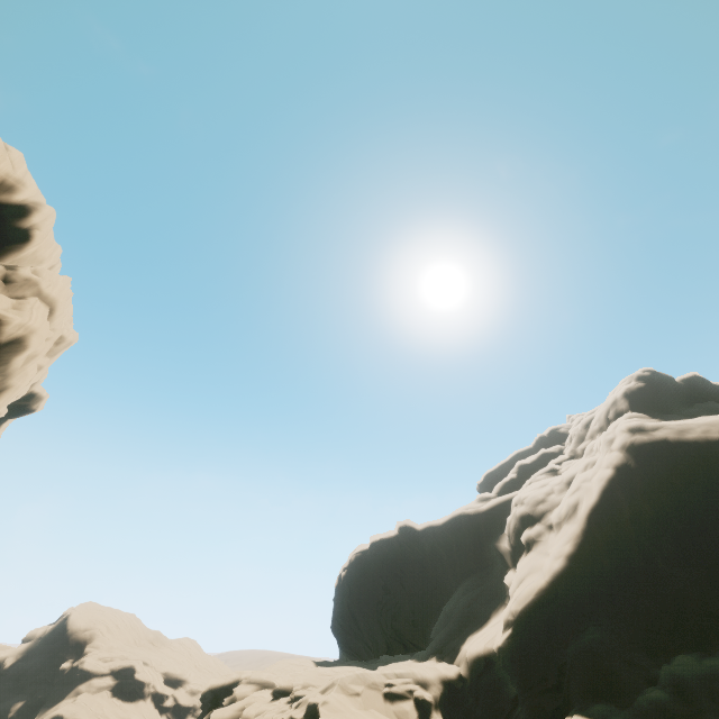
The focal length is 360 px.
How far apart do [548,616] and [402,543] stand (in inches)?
890

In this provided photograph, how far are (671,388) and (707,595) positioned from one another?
26376 millimetres

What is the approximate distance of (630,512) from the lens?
22.6 meters

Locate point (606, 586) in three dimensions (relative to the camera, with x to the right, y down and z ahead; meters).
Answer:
(14.01, 12.92, 20.42)

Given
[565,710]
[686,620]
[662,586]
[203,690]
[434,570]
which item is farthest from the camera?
[434,570]

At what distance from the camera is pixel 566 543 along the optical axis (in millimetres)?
22656

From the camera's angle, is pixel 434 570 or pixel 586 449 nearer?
pixel 586 449

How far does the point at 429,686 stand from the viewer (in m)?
21.0

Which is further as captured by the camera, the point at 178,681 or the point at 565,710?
the point at 178,681

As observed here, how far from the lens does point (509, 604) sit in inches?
859

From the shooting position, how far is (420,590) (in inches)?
1495

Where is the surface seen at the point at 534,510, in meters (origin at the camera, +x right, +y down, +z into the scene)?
(14.43, 12.48, 29.69)

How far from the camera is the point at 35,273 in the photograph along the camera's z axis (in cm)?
2405

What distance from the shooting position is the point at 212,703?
2766cm

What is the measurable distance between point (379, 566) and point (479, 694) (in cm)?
2191

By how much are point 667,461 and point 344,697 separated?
77.9 ft

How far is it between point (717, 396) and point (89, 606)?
380 ft

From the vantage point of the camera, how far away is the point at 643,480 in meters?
23.0

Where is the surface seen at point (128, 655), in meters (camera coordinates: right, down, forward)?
(-43.39, 55.63, 67.56)

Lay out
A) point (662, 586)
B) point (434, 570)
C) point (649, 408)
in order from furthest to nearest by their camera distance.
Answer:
point (434, 570), point (649, 408), point (662, 586)

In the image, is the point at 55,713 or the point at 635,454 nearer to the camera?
the point at 635,454

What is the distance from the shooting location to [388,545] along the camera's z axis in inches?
1655

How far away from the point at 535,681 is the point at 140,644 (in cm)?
8968
